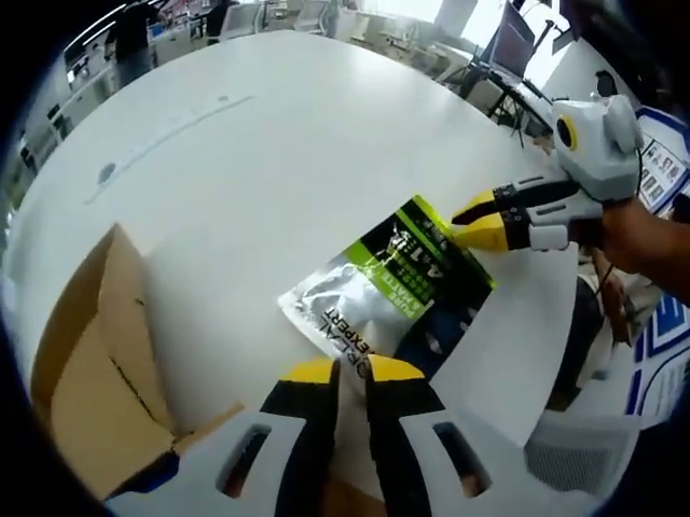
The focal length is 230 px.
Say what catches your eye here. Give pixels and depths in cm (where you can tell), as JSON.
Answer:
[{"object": "white table", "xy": [270, 140], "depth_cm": 21.6}, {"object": "brown cardboard shoe box", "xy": [96, 357]}]

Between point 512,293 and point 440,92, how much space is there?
46.6 cm

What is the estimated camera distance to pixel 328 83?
302mm

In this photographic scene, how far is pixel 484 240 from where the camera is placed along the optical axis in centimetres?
15.9

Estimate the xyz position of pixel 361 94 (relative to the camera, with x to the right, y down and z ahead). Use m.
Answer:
(0.014, -0.263, 0.301)

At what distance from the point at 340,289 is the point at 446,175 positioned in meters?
0.19

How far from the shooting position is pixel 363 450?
11.8 cm

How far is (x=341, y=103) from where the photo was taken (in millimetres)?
274

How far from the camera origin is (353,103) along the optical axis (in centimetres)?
28.0

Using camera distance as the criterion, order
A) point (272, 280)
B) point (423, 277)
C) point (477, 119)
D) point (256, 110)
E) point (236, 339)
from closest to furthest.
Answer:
point (236, 339) < point (272, 280) < point (423, 277) < point (256, 110) < point (477, 119)

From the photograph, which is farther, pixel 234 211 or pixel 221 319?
pixel 234 211

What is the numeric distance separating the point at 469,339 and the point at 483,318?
0.03m

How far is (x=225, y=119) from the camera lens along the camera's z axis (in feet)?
0.73

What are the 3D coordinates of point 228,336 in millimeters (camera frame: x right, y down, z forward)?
(-87, 55, 134)

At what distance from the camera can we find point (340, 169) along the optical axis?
21.5 cm

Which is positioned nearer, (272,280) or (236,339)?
(236,339)

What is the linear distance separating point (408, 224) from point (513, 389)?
0.20 metres

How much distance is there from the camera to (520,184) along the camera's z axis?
15.8cm
